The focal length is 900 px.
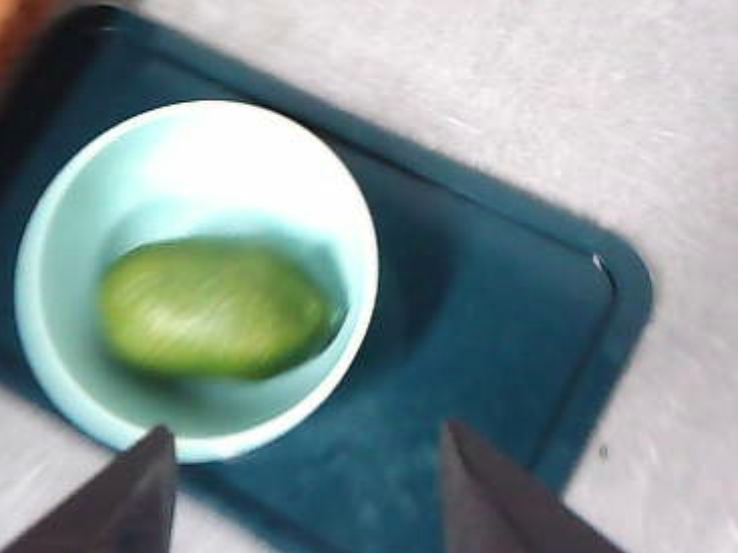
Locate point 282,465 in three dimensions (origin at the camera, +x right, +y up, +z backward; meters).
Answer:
(-0.032, -0.070, -0.339)

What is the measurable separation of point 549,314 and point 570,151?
0.07 meters

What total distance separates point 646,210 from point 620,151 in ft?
0.08

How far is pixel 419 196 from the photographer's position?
1.165ft

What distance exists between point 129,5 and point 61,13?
0.100 ft

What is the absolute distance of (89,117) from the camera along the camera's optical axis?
1.224 feet

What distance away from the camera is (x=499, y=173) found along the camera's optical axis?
357mm

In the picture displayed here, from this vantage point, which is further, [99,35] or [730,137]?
[99,35]

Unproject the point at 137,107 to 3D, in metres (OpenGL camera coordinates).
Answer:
(-0.097, 0.071, -0.373)

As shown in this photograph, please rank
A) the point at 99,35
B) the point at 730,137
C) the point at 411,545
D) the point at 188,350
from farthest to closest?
the point at 99,35, the point at 730,137, the point at 411,545, the point at 188,350

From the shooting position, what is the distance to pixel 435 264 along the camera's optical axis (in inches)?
13.75

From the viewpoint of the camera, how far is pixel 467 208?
13.88 inches

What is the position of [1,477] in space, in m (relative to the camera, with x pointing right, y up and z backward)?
(-0.144, -0.079, -0.350)

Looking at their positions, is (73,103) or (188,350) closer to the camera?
(188,350)

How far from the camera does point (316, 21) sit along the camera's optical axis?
0.38 meters

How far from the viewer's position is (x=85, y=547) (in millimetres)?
88

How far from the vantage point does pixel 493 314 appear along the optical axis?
1.127 ft

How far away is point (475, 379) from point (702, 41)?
160 millimetres

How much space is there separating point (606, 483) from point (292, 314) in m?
0.13

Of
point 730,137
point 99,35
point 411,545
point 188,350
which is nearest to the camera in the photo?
point 188,350

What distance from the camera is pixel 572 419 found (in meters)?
0.33

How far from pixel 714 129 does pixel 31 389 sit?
28.3 centimetres

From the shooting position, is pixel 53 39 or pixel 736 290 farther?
pixel 53 39
